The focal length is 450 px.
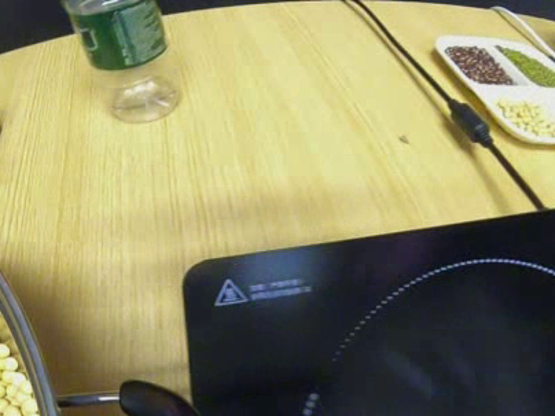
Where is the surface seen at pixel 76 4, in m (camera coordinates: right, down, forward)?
(-0.107, -0.146, 0.221)

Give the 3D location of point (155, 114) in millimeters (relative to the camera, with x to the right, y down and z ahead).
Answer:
(-79, -74, 287)

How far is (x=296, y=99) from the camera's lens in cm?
29.9

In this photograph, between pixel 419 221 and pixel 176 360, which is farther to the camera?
pixel 419 221

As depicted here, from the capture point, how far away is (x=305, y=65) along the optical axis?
1.068 ft

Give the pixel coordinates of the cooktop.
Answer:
(454,364)

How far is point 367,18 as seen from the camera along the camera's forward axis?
39.7 centimetres

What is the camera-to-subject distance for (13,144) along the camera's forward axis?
278 millimetres

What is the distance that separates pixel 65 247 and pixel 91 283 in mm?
33

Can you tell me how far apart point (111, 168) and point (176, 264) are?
0.092 m

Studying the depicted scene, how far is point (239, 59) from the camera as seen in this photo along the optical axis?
0.334 m

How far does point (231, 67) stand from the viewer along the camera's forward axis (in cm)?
32.7

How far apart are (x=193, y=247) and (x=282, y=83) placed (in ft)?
0.535

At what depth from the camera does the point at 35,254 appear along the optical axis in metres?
0.213

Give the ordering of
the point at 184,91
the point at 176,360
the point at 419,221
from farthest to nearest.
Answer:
the point at 184,91 > the point at 419,221 > the point at 176,360

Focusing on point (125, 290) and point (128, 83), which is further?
point (128, 83)

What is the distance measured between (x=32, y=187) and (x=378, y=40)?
0.318 metres

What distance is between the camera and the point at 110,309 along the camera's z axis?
7.63 inches
